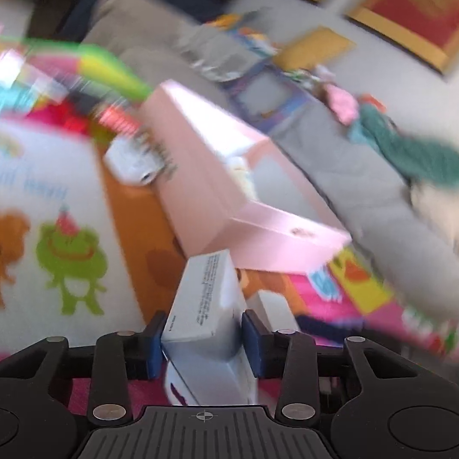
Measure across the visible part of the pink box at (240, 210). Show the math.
Physical span ≈ 25.0 cm
Edges: (143, 103), (298, 273)
Span in the image = √((298 - 143)² + (273 - 103)²) = 230 px
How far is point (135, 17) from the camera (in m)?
1.587
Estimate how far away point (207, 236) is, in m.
0.232
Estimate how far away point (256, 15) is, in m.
1.689
